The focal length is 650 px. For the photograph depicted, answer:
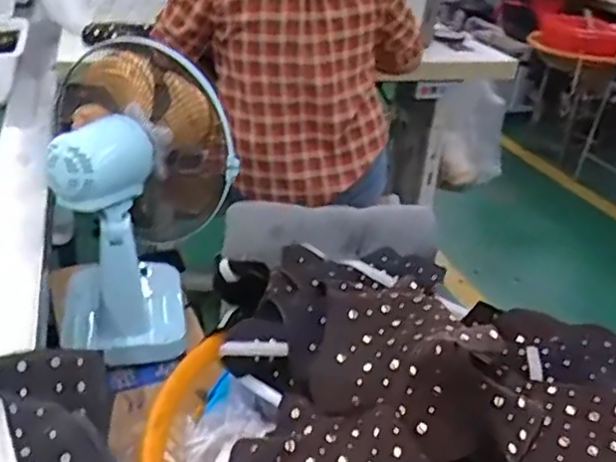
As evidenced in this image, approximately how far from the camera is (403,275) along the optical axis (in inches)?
37.07

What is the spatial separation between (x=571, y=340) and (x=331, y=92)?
0.63m

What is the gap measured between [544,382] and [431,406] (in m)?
0.18

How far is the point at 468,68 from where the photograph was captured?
5.770ft

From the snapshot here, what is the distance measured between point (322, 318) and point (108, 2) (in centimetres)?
108.4

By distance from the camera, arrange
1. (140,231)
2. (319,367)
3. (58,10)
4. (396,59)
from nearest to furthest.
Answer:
(319,367), (140,231), (396,59), (58,10)

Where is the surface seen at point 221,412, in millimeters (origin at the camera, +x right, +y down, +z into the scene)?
(-104, 218, 776)

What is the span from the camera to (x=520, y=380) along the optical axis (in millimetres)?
811

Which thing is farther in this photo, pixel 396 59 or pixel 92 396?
pixel 396 59

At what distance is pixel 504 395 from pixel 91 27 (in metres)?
1.24

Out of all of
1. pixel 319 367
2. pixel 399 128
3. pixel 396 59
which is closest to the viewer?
pixel 319 367

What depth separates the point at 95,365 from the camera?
2.009 feet

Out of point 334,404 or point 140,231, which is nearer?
point 334,404

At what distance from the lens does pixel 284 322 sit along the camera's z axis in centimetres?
81.6

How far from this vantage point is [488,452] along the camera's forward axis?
2.242 feet

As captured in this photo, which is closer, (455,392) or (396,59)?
(455,392)

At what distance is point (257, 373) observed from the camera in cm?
78.1

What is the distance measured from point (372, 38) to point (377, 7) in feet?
0.19

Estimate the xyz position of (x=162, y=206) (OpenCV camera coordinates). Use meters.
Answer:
(-0.240, -0.040, 1.068)

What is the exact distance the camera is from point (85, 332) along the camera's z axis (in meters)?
1.02

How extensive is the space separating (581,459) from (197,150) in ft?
2.23

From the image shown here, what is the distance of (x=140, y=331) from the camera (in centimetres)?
104.6

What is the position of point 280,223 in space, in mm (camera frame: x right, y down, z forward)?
(-53, -14, 1225)
